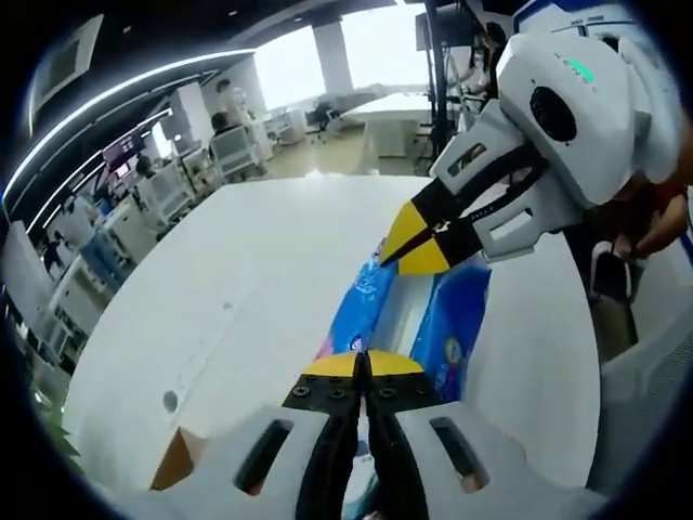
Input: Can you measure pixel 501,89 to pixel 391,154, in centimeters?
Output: 251.2 cm.
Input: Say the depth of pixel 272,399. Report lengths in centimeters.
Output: 22.8 cm.
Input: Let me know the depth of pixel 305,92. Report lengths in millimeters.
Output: 3970 mm.
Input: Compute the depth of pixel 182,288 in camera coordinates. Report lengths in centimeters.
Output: 40.7 cm.
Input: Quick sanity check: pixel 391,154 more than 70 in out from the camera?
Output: Yes.
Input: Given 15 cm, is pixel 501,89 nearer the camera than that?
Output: Yes.
